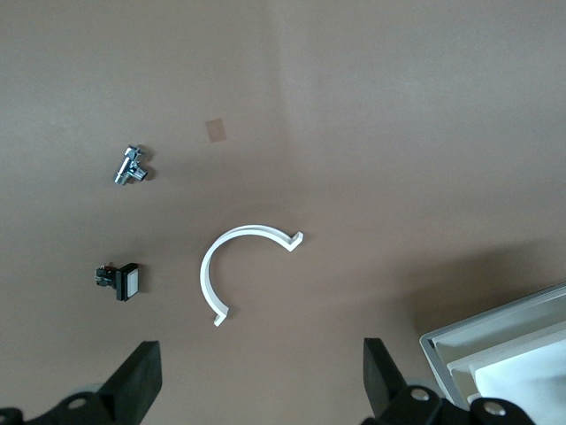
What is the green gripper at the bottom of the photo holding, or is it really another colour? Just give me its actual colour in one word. Black
Judging from the image, how far is the white curved clip at (217, 246) from pixel (194, 219)? Round it. Write numbers in words. five centimetres
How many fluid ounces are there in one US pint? 16 US fluid ounces
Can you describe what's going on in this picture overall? A few small objects are spread out on a plain brownish-grey surface, including a curved piece, a shiny metal fitting and a small dark part. Black gripper fingers reach in from the bottom edge. Part of a pale, tray-like container shows at the lower right.
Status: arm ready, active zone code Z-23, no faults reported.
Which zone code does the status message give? The status message gives the zone code Z-23.
